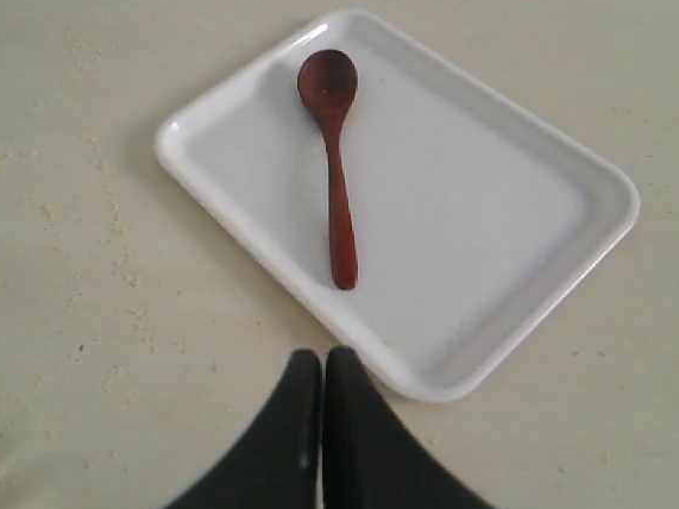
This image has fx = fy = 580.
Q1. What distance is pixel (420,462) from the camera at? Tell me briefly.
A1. Somewhere near 7.8 cm.

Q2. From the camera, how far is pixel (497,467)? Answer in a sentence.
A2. That's 28.9 cm.

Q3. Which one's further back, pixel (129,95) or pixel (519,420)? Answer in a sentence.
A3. I think pixel (129,95).

